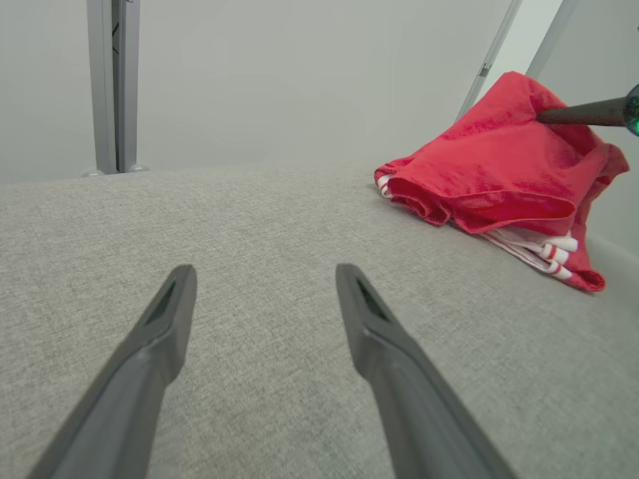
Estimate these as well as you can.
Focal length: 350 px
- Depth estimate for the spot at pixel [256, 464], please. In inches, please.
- That's 4.4 inches.
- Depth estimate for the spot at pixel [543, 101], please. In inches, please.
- That's 12.7 inches.
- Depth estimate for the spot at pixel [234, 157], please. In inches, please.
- That's 26.6 inches.
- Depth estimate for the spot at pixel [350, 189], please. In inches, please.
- That's 13.3 inches.
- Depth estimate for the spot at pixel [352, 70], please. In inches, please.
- That's 29.3 inches.
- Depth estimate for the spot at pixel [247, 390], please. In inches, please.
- That's 5.1 inches.
